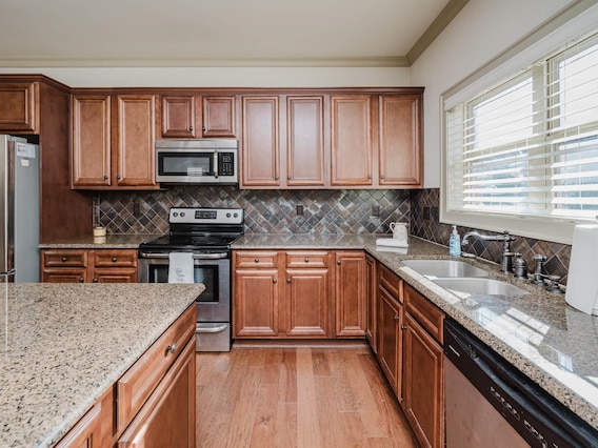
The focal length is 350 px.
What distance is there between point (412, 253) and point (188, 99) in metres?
2.44

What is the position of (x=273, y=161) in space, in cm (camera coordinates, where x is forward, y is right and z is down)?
(335, -25, -59)

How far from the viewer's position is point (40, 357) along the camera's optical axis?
2.68ft

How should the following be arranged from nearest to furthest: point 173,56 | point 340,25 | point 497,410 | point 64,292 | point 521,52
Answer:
point 497,410
point 64,292
point 521,52
point 340,25
point 173,56

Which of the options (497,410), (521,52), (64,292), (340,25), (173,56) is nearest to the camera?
(497,410)

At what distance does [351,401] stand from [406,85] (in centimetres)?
300

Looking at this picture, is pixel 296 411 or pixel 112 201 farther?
pixel 112 201

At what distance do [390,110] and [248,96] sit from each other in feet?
4.37

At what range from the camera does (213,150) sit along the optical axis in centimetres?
329

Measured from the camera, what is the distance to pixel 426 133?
3251mm

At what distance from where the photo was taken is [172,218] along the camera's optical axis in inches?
141

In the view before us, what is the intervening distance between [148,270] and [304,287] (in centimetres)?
133

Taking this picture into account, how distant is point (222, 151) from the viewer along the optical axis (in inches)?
129

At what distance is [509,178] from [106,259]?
3.06 metres

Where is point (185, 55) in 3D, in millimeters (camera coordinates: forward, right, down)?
(3516, -1130, -1685)

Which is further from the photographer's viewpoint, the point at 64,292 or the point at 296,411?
the point at 296,411

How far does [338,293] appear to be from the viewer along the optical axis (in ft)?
10.0

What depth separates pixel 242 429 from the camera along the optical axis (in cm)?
199

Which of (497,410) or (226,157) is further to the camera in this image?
(226,157)

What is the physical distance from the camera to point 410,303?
1.90 metres

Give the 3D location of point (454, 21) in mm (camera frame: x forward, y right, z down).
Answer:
(2616, 1140, -1490)

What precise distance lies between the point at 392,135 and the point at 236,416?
2659 millimetres

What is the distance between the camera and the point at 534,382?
90cm
